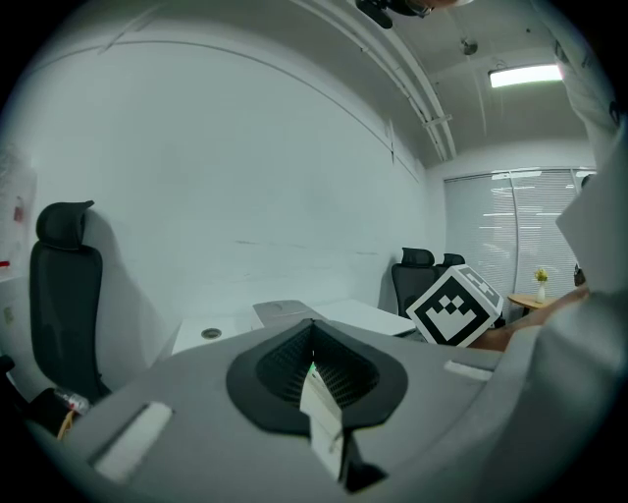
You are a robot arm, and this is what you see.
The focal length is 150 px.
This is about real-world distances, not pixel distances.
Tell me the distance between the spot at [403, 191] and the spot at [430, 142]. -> 186.3 centimetres
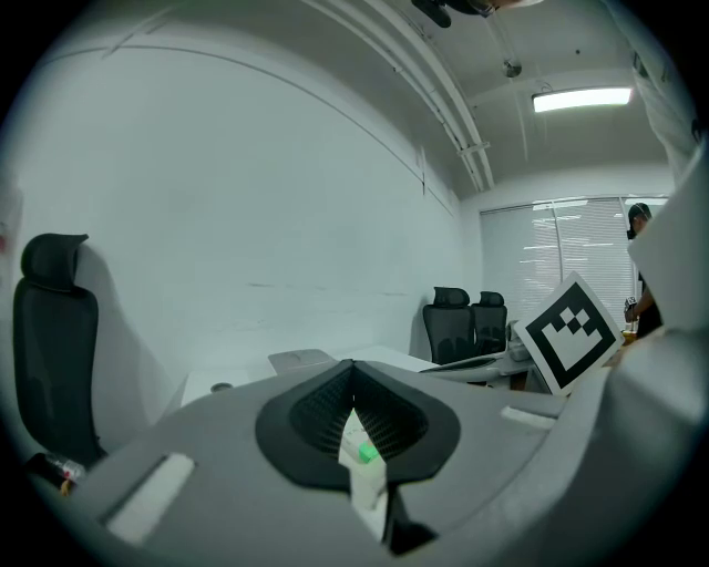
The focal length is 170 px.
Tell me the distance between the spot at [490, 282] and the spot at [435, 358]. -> 168.1 centimetres
